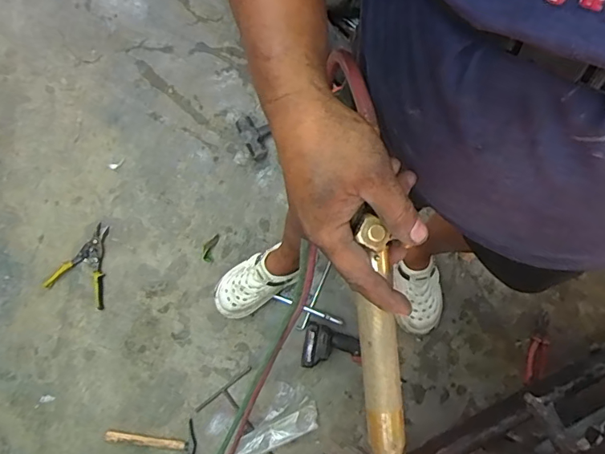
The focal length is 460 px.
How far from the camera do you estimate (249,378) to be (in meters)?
1.238

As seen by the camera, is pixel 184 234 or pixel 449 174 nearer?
pixel 449 174

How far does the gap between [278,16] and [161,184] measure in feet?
3.609

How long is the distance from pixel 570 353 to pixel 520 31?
126.4cm

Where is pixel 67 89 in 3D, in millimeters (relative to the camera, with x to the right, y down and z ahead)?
(-707, -415, 1398)

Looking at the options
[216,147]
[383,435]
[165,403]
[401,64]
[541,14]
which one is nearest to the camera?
[541,14]

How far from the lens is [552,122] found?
25.0 centimetres

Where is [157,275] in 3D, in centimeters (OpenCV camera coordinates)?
(-40.3, 13.5, 128.9)

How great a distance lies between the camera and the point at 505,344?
1242mm

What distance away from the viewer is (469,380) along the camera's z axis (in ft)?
3.999

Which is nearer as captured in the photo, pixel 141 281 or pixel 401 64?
pixel 401 64

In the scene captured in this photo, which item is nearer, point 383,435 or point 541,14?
point 541,14

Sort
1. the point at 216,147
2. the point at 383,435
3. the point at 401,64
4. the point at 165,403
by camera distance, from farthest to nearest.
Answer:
1. the point at 216,147
2. the point at 165,403
3. the point at 383,435
4. the point at 401,64

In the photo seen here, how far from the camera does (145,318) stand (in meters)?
1.271

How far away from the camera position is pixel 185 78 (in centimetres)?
142.1

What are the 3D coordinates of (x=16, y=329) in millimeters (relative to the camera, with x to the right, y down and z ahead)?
(-767, 274, 1244)

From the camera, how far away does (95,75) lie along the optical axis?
1.414 metres

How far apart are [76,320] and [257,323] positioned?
1.625ft

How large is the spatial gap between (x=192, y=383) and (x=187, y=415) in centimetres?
8.1

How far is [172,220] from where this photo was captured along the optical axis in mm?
1331

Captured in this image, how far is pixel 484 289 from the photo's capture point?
127.1cm

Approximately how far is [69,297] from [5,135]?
51.7cm

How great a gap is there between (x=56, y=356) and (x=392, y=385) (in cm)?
117.0
